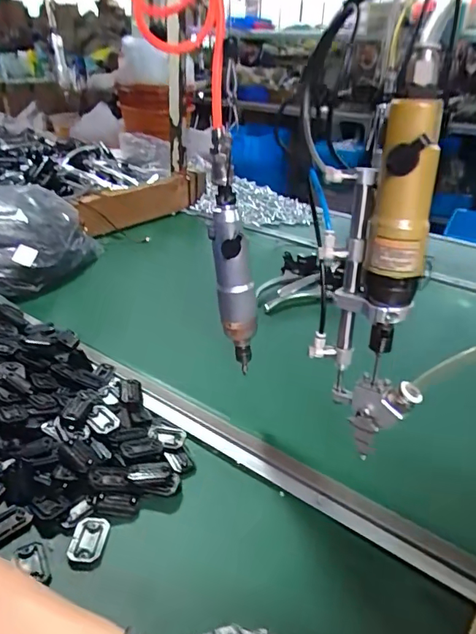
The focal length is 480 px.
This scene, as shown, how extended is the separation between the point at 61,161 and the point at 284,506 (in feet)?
3.421

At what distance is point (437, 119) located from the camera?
0.322 metres

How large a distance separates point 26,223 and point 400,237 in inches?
29.09

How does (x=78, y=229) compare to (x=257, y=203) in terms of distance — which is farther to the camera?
(x=257, y=203)

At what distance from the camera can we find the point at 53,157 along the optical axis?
1181mm

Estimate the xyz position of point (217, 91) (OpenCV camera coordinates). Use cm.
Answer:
(-1.8, -19.3, 40.8)

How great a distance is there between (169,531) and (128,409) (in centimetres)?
16.0

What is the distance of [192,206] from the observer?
1.303m

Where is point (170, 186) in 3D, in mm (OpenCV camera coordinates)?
(-174, -338, 1242)

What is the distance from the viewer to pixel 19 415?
1.718 feet

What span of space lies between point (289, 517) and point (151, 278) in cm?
73.3

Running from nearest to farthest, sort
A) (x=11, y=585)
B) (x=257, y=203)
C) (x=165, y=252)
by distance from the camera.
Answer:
(x=11, y=585)
(x=165, y=252)
(x=257, y=203)

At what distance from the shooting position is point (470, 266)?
1052 mm

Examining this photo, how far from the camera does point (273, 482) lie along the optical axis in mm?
485

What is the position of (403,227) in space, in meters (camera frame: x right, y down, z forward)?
(0.113, -0.061, 0.326)

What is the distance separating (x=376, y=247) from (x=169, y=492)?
299mm

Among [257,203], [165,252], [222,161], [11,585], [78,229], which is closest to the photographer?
[11,585]

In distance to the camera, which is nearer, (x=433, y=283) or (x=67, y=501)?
(x=67, y=501)

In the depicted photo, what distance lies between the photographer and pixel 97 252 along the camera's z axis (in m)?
1.011

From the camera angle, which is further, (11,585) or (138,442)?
(138,442)

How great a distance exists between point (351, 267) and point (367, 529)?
24.5 centimetres

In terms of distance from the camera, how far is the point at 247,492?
47.9 cm

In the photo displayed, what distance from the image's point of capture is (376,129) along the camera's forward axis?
1.004 meters
